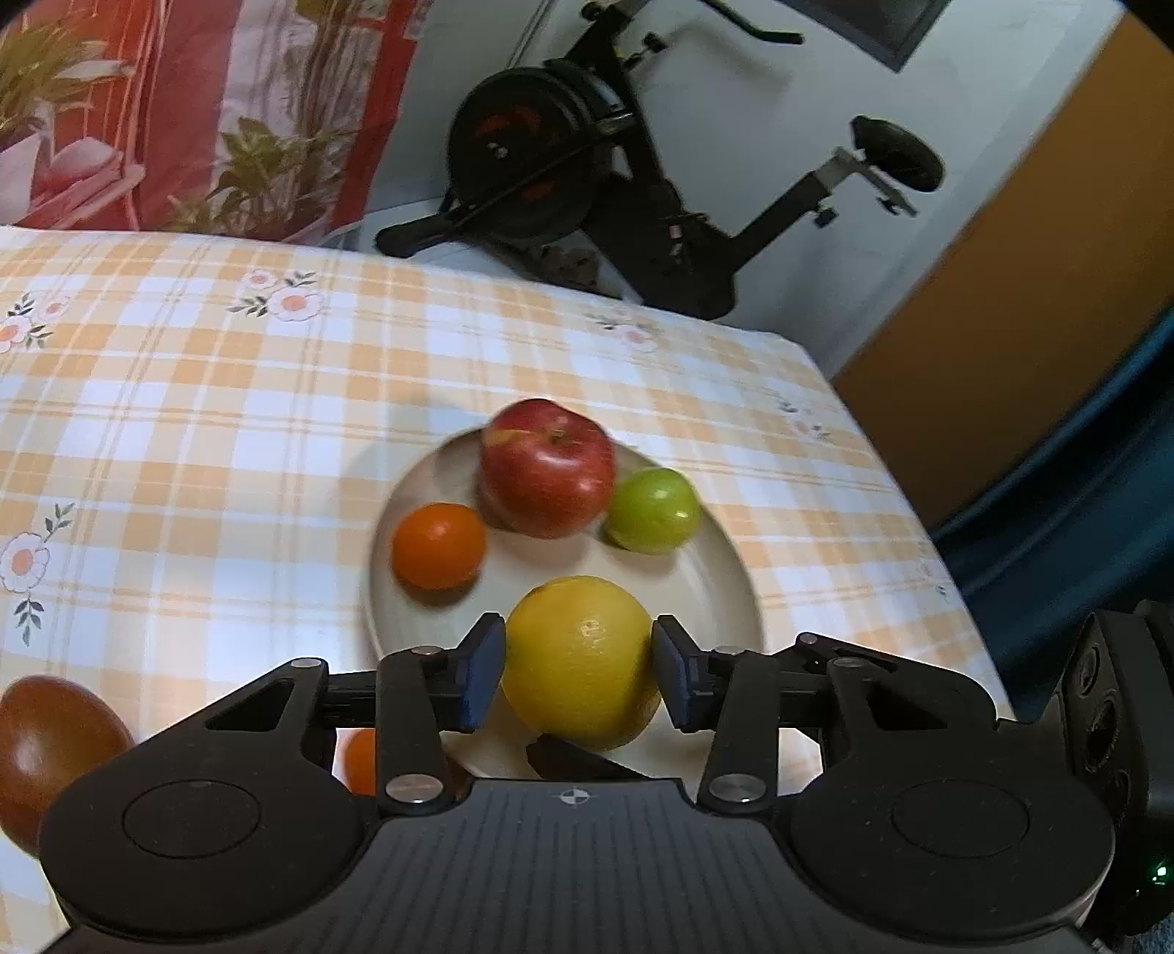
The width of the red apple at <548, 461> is 5.9 centimeters.
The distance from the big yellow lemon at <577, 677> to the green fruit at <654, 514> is 13.7 centimeters.
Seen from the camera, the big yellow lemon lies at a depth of 13.7 centimeters.
